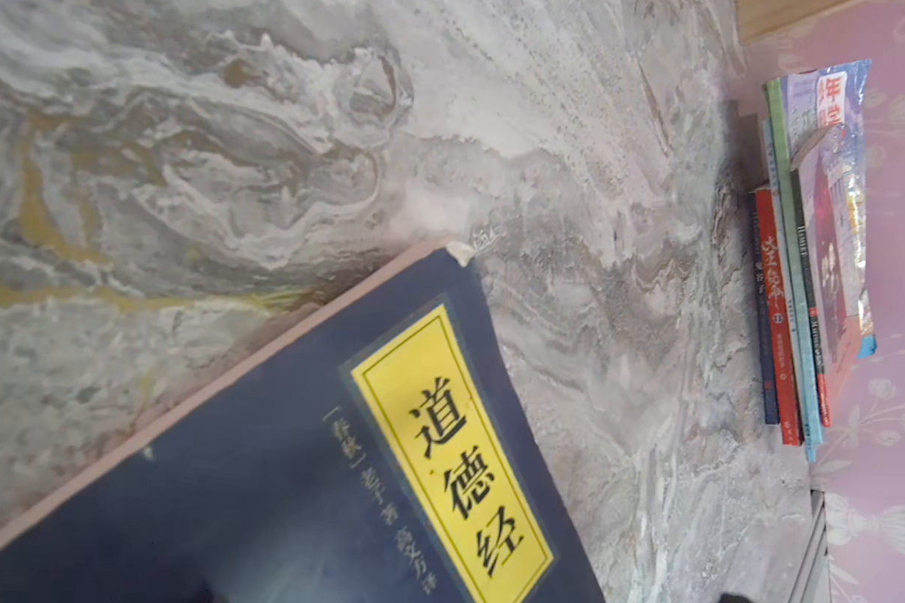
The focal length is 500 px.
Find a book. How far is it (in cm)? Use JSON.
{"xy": [758, 268], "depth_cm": 41.2}
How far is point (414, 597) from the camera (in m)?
0.134
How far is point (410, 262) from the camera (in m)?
0.144
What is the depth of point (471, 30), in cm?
16.9
